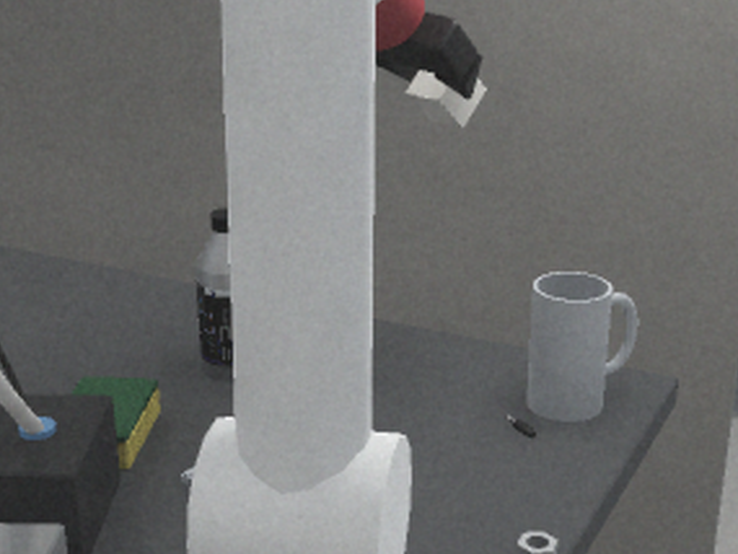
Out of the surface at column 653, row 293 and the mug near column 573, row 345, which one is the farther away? The surface at column 653, row 293
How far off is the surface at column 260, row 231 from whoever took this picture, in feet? Roughly 2.1 feet
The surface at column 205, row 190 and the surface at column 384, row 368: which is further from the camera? The surface at column 205, row 190
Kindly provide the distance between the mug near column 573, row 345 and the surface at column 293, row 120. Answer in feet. Roughly 1.7 feet
